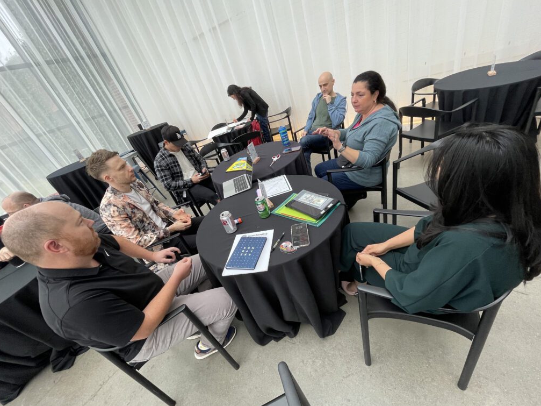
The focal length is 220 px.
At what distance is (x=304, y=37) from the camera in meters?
3.47

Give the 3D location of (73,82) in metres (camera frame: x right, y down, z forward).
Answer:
(-3.75, -2.30, 4.25)

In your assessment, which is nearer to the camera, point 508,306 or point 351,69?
point 508,306

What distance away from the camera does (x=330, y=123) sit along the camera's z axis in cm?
292

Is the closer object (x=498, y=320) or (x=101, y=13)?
(x=498, y=320)

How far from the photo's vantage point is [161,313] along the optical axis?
3.31ft

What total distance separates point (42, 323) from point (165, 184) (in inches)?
56.5

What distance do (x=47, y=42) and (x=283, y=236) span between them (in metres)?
5.73

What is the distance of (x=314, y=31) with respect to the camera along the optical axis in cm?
336

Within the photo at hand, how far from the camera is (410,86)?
324 centimetres

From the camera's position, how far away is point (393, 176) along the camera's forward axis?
1.70m

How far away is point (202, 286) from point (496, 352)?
1.68 metres

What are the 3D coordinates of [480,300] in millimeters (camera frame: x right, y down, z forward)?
(688, 320, 716)

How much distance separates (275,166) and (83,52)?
5.20 m

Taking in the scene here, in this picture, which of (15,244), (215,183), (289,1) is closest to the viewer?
(15,244)

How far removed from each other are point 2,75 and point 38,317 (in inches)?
168

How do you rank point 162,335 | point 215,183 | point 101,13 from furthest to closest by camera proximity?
point 101,13 → point 215,183 → point 162,335

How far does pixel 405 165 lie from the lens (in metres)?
2.80

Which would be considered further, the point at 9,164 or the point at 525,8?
the point at 9,164

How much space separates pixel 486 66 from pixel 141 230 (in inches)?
154

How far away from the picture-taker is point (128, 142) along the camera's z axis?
17.0 ft

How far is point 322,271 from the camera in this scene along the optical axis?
1.10 m

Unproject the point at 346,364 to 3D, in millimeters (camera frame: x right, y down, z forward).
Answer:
(421, 896, 1217)
